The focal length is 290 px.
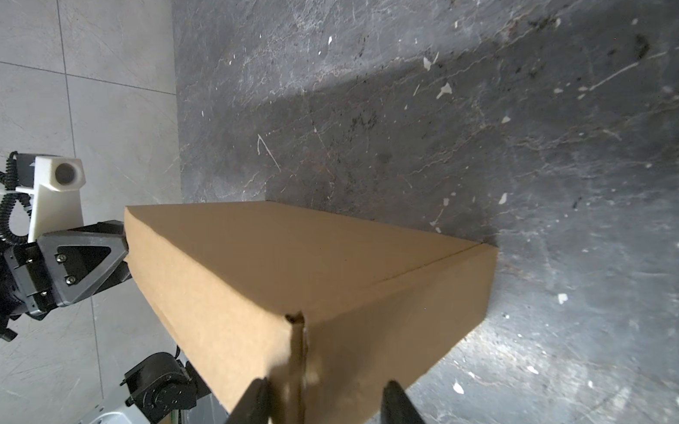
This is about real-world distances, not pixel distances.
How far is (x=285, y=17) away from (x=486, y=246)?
308 mm

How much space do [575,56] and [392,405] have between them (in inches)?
7.31

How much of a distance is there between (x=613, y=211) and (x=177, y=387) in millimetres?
539

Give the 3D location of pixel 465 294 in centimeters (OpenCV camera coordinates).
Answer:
(7.0, 4.4, 16.3)

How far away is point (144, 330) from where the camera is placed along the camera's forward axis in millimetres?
699

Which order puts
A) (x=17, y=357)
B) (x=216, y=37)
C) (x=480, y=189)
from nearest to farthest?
(x=480, y=189)
(x=216, y=37)
(x=17, y=357)

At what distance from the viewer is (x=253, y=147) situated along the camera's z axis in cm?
40.1

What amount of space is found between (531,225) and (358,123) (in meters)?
0.156

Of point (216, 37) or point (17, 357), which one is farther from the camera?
point (17, 357)

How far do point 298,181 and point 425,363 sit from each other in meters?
0.238

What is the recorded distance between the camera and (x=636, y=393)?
15.0 cm

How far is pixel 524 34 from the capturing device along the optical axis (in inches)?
6.98

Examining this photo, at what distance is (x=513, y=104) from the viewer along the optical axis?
18.3 centimetres

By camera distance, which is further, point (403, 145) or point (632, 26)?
point (403, 145)

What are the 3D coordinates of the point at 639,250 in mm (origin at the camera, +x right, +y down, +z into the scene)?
(146, 18, 148)

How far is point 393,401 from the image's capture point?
0.267 feet

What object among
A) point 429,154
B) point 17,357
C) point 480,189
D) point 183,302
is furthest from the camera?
point 17,357

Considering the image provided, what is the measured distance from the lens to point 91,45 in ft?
1.873

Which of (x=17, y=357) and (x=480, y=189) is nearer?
(x=480, y=189)

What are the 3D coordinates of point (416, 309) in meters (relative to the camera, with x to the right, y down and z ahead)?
(0.032, 0.039, 0.123)

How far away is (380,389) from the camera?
11.4cm

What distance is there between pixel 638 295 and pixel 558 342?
0.045 m

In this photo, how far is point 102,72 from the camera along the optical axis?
586 millimetres
